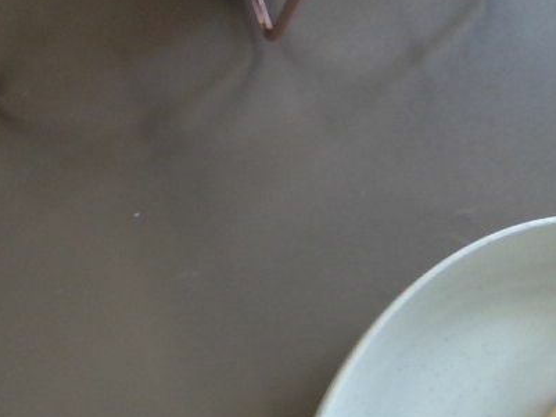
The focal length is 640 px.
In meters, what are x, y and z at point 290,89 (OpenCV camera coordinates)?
(0.004, -0.038, 0.213)

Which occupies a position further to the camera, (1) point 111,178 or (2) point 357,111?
(2) point 357,111

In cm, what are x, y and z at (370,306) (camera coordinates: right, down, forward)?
(2.9, 3.1, 20.4)

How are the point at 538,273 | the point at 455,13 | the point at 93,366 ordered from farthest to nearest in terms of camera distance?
the point at 455,13 > the point at 538,273 > the point at 93,366

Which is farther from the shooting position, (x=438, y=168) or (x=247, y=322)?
(x=438, y=168)

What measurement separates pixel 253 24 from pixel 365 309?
99 mm

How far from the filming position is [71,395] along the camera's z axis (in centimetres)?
17.6

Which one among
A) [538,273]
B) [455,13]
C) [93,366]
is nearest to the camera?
[93,366]

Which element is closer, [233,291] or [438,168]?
[233,291]

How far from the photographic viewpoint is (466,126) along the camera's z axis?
8.94 inches

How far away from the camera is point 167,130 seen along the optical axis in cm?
19.9

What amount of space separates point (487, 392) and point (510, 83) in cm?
10.8

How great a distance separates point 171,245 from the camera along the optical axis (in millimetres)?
192

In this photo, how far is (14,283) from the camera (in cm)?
17.8

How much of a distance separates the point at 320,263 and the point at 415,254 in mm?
32

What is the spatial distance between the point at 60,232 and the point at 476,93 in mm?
147

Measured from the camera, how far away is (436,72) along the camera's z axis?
0.228 meters

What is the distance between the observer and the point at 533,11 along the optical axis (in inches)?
9.59

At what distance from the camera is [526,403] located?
20.1 centimetres

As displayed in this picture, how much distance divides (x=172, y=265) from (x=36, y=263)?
0.128 feet

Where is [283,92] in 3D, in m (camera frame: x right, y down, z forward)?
(0.002, -0.037, 0.212)

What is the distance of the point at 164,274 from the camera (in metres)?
0.190

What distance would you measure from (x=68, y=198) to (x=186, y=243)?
37mm
